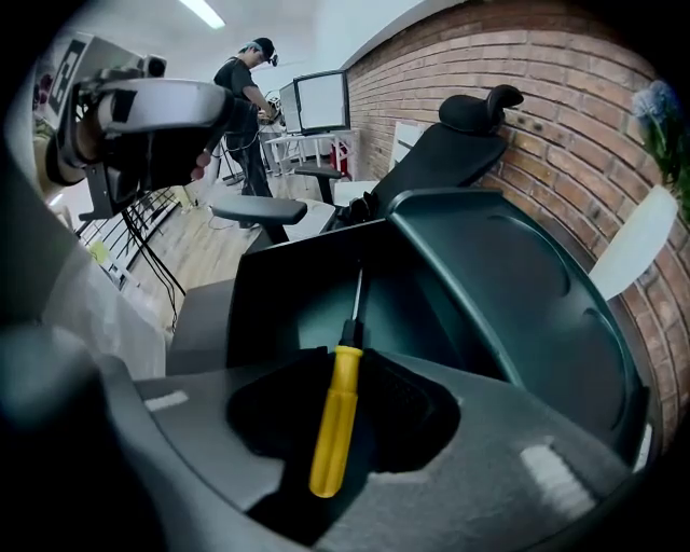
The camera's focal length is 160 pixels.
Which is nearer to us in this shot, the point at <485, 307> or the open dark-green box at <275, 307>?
the point at <485, 307>

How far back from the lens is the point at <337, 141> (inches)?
44.4 inches

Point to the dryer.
not in view

